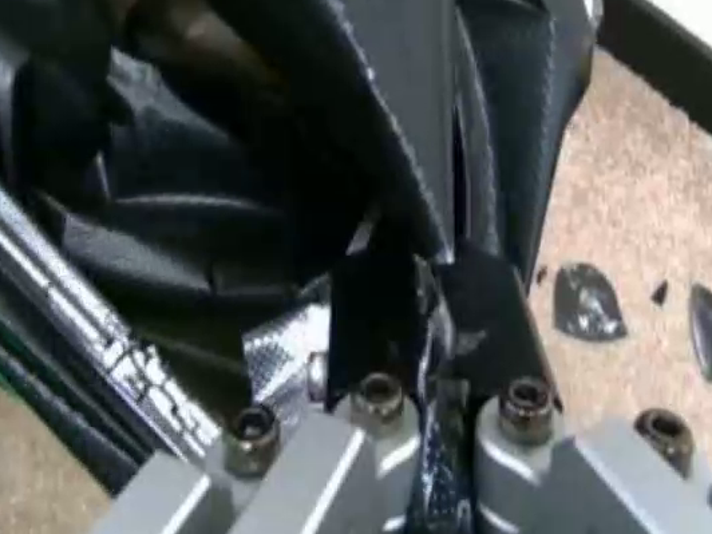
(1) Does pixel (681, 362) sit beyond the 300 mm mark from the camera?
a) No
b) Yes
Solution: b) Yes
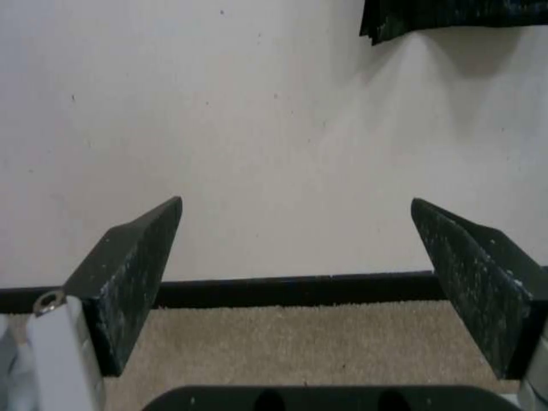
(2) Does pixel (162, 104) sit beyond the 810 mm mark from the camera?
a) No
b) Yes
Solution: a) No
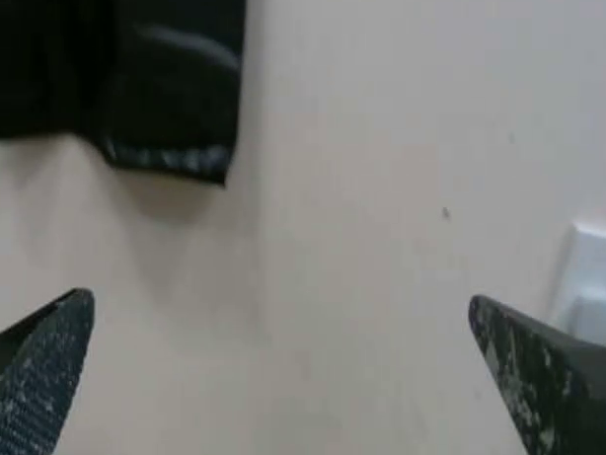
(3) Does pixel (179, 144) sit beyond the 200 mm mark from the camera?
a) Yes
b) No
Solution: a) Yes
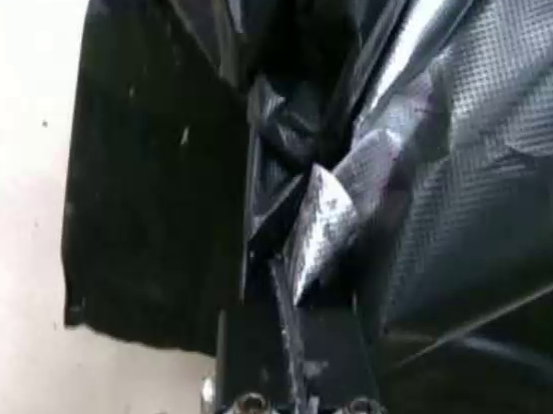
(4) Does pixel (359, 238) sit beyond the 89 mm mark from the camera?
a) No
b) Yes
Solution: b) Yes
